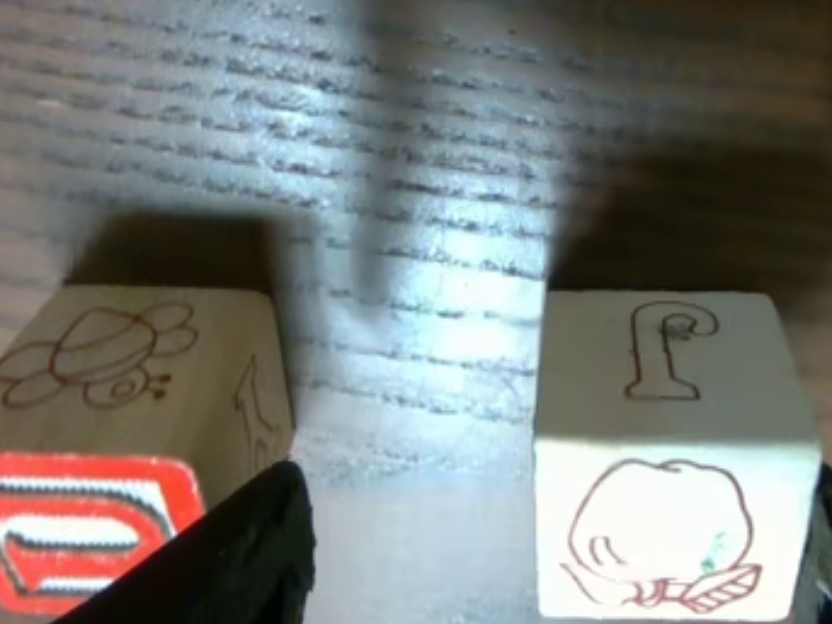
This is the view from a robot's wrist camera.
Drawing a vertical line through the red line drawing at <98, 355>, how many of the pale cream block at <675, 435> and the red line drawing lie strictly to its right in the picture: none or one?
one
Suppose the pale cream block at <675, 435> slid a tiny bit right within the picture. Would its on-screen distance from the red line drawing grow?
yes
